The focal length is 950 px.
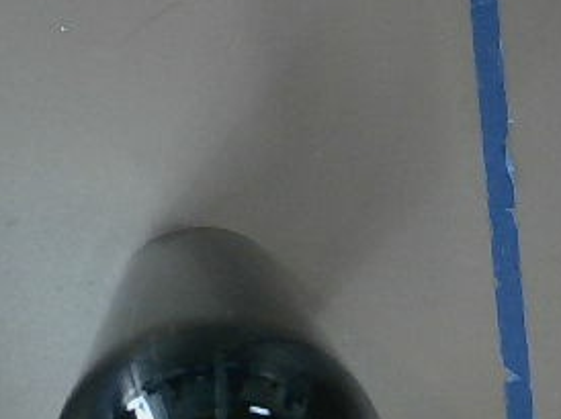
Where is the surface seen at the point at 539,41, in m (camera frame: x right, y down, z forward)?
(0.089, -0.058, 0.340)

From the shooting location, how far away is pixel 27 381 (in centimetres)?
33.8

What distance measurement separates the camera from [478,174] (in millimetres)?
344

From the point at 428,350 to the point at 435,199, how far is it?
0.182 ft

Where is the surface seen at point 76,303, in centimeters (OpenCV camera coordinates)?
(-7.3, 3.4, 33.6)

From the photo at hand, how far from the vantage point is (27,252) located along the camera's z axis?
33.2 cm

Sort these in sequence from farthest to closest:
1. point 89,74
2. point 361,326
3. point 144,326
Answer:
point 361,326 → point 89,74 → point 144,326

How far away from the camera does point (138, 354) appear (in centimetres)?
19.0

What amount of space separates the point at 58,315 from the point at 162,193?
59mm

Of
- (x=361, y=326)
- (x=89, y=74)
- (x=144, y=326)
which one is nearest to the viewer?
(x=144, y=326)

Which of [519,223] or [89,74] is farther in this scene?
[519,223]

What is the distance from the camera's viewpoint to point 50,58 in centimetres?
32.3

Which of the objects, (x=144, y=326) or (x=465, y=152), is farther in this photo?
(x=465, y=152)

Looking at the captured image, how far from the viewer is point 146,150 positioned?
331 mm

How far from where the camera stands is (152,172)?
1.090 feet

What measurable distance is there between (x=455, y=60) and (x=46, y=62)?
0.14m

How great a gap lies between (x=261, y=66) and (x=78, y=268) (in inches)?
3.80

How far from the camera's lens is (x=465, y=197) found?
1.132 ft

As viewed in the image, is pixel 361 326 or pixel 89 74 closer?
pixel 89 74

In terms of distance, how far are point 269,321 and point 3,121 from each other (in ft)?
0.53

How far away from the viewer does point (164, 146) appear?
1.087 feet

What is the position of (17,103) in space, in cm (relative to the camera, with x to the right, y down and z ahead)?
(-9.2, -3.7, 32.4)

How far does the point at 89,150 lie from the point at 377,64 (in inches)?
4.13
